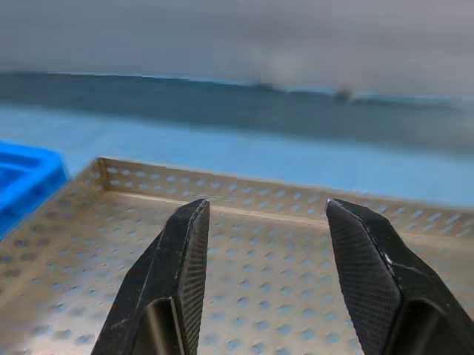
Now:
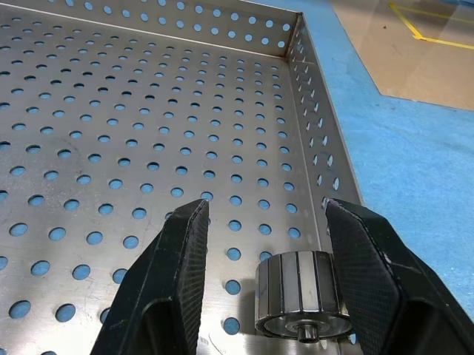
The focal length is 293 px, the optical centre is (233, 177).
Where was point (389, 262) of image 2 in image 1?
on the gripper
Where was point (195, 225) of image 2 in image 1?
on the gripper
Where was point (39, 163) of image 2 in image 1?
out of view
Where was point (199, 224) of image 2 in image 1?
on the gripper
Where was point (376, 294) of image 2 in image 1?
on the gripper
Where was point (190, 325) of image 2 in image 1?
on the gripper
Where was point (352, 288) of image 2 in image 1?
on the gripper
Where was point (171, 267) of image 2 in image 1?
on the gripper
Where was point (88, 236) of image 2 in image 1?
out of view
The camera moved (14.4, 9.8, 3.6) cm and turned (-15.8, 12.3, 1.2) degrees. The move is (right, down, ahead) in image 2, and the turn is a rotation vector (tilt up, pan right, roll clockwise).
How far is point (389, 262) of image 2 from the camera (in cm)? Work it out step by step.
Match in image 1: it moves with the camera, so can't triangulate
Depth by eye ~ 6.5 cm
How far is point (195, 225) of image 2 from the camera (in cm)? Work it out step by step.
Match in image 1: it moves with the camera, so can't triangulate
Depth by eye ~ 8.4 cm
